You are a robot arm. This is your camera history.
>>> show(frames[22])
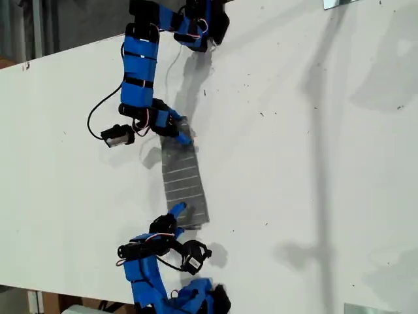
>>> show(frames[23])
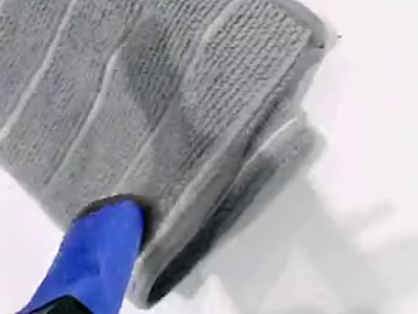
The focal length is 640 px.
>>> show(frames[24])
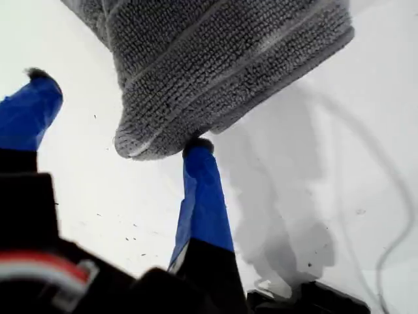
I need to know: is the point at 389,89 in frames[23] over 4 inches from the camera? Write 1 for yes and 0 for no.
1
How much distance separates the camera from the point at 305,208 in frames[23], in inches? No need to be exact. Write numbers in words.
eight inches
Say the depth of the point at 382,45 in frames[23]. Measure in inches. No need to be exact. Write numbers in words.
seven inches
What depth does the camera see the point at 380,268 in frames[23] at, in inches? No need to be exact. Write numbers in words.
eight inches
